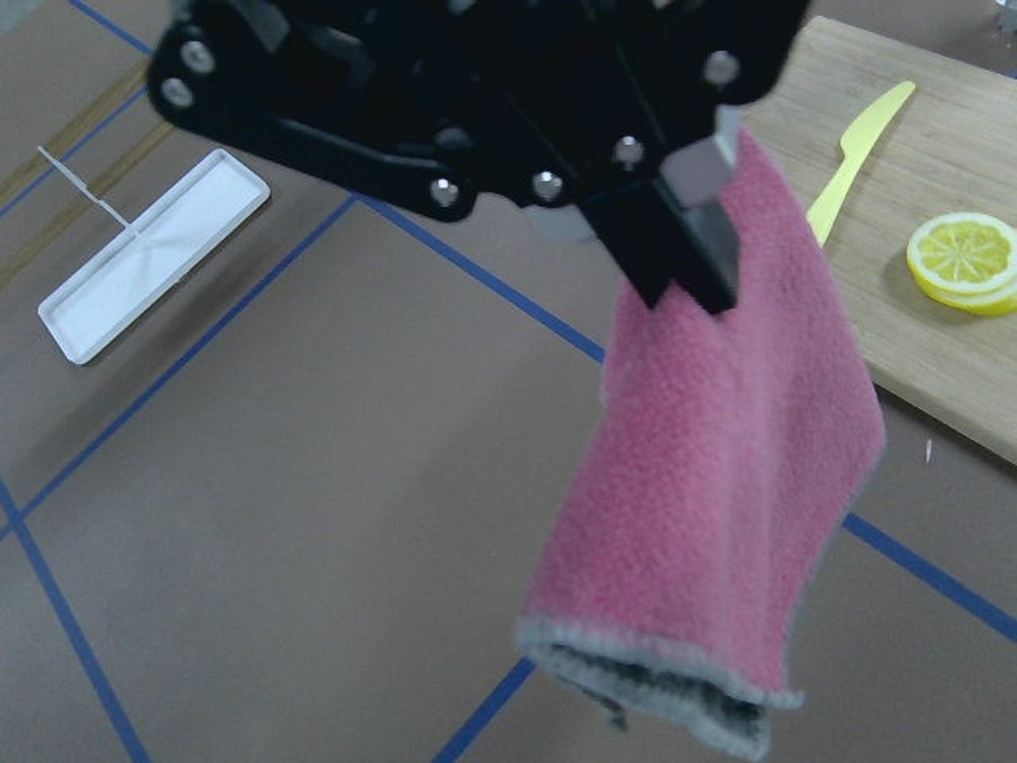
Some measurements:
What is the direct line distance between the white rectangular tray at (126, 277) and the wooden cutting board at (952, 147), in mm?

708

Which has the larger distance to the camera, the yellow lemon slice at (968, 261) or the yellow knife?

yellow knife

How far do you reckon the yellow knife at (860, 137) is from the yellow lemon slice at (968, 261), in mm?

131

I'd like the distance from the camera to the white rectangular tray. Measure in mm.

715

